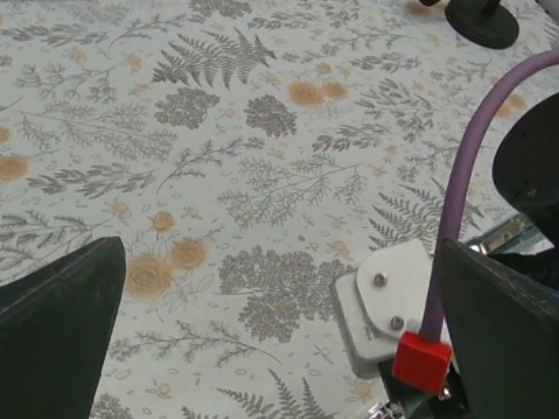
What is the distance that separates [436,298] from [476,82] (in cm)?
59.7

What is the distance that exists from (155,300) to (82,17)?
0.358 metres

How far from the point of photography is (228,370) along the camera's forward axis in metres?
0.418

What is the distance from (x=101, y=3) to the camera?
621mm

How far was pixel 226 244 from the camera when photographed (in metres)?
0.480

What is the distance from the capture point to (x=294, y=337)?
0.446m

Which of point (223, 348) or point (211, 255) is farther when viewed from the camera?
point (211, 255)

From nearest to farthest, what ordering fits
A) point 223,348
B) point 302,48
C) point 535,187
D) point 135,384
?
point 535,187 < point 135,384 < point 223,348 < point 302,48

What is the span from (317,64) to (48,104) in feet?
1.020

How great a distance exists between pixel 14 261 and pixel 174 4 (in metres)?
0.377

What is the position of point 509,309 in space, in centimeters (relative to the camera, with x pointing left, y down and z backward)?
(-4.4, 1.9, -10.3)

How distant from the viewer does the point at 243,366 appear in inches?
16.67

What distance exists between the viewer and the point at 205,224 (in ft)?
1.597

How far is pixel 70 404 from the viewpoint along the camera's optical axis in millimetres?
115

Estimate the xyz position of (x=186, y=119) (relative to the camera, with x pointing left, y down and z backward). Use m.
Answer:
(0.096, -0.093, -0.551)

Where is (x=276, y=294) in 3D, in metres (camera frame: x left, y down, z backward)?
(0.002, 0.072, -0.465)

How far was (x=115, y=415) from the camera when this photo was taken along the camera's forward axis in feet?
1.257

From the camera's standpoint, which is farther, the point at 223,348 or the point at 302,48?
the point at 302,48

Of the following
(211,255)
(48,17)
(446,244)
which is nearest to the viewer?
(446,244)

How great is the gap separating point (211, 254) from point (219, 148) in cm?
12.3

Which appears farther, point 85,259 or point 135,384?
point 135,384

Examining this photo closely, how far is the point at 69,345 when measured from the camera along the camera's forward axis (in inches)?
4.48

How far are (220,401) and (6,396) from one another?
335mm
